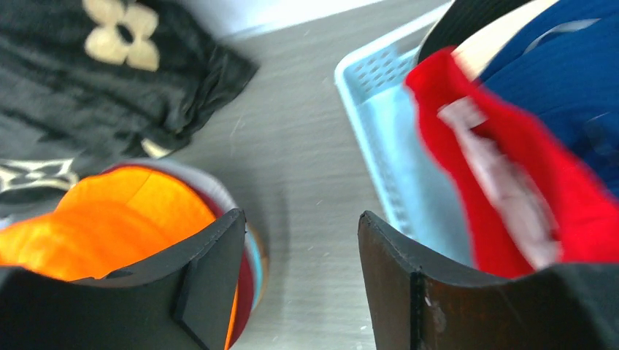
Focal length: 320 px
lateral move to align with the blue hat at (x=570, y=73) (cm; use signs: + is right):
+20
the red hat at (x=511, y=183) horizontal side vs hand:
right
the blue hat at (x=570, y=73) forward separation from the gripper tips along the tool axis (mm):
130
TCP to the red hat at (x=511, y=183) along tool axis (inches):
3
